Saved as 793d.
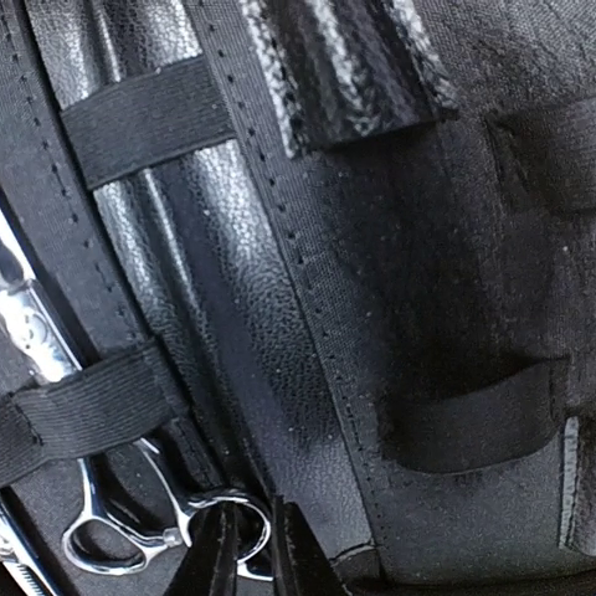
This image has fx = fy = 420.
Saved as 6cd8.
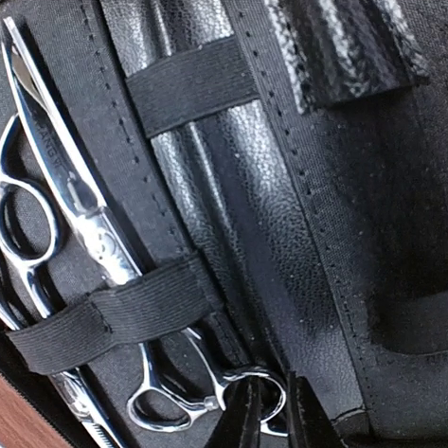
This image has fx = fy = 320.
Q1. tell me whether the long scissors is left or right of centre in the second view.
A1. Left

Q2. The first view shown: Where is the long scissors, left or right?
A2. Left

